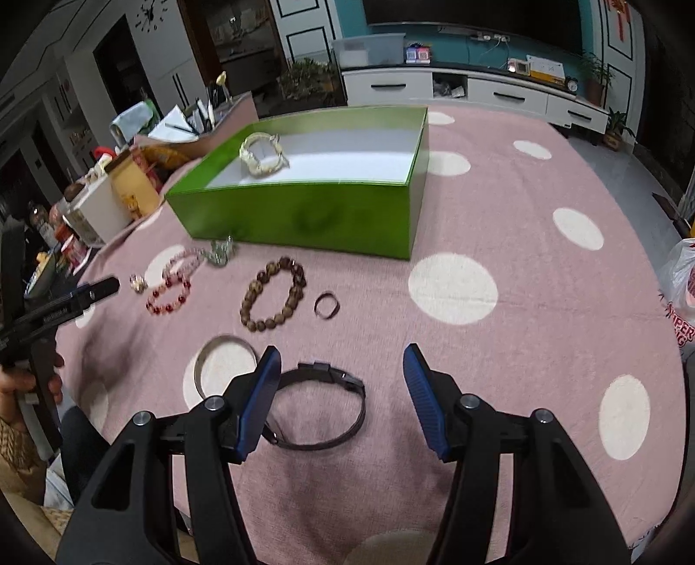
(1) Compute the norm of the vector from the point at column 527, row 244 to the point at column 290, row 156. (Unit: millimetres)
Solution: 358 mm
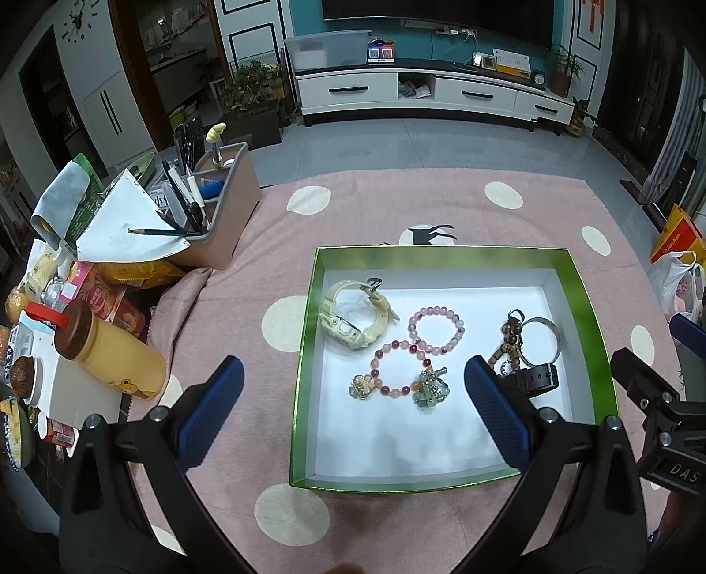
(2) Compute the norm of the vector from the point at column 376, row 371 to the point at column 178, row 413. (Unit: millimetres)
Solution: 203 mm
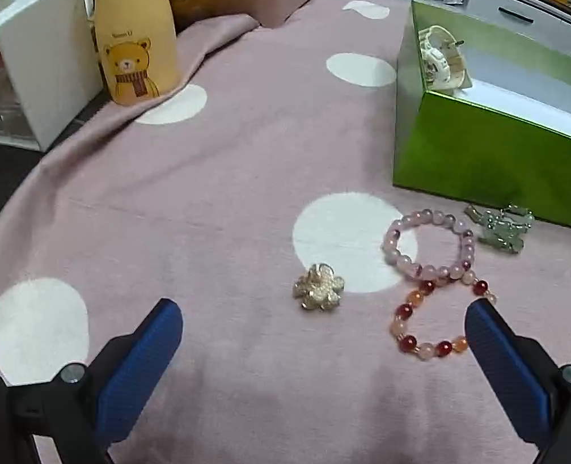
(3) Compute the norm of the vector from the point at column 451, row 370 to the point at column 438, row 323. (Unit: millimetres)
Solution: 27 mm
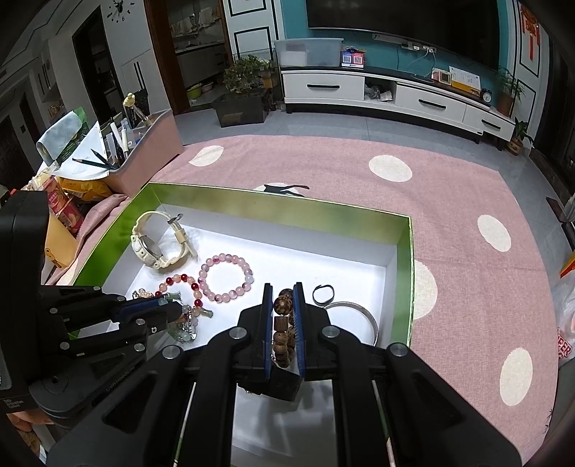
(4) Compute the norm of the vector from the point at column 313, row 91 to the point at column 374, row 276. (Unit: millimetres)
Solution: 1599 mm
